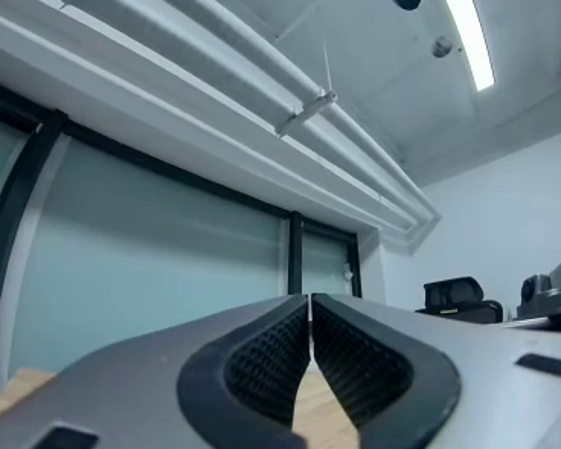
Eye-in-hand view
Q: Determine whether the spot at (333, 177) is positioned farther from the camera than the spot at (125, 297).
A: yes
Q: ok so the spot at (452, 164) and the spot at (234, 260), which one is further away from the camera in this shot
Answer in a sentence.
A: That would be the spot at (452, 164).
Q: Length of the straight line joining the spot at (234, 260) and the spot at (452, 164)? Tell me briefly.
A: approx 2.86 metres
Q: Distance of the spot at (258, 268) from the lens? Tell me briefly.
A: Maybe 1.55 metres.
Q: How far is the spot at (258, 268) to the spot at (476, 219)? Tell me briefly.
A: Approximately 2.45 metres.
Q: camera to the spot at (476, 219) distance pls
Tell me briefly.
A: 2.13 metres from the camera.
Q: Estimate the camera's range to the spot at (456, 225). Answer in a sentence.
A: It's roughly 2.30 metres from the lens.
